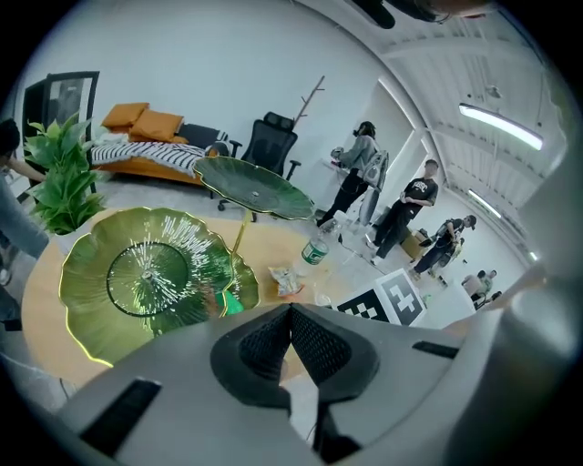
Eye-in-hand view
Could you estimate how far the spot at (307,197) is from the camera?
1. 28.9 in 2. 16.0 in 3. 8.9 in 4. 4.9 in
3.
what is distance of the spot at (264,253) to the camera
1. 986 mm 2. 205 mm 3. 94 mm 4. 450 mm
4.
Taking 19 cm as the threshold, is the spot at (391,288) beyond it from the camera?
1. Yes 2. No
2.
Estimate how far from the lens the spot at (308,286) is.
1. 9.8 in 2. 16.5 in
2.
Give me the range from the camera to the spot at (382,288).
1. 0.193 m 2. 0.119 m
2.
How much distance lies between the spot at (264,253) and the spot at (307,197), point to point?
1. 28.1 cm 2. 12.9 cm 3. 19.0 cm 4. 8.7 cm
1.
